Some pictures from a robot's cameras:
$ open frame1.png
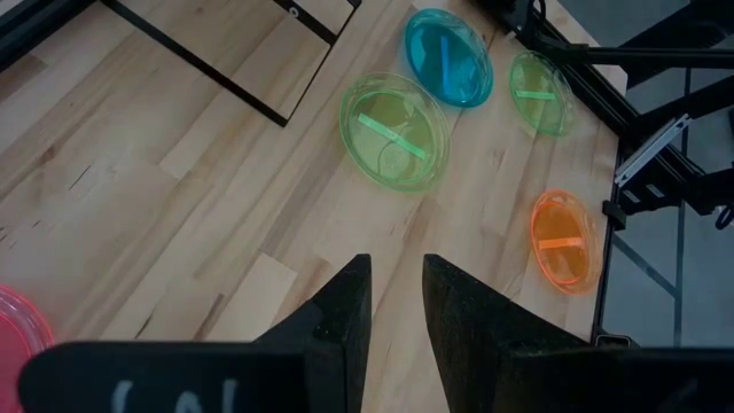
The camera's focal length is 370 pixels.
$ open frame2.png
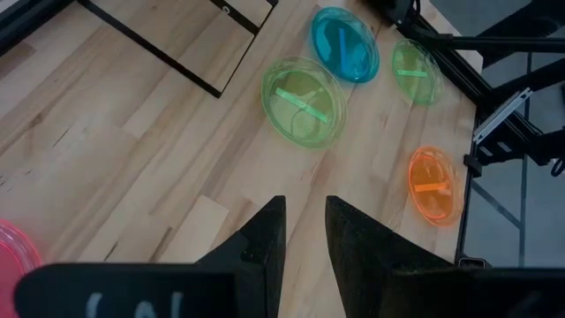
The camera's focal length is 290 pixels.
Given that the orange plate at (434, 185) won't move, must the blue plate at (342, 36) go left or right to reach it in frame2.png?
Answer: Right.
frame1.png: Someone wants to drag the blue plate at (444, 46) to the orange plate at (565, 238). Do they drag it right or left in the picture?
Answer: Right.
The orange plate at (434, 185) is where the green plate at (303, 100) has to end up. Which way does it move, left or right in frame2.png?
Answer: Right.
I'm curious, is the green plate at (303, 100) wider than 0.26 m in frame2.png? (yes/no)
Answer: No.
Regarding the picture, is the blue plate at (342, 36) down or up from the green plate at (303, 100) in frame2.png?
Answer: Up.
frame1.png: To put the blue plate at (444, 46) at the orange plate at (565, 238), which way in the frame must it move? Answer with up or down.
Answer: Down.
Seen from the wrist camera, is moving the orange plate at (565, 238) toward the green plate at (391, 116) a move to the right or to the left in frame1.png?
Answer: Left.
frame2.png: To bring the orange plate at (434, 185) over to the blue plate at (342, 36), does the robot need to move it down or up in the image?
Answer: Up.
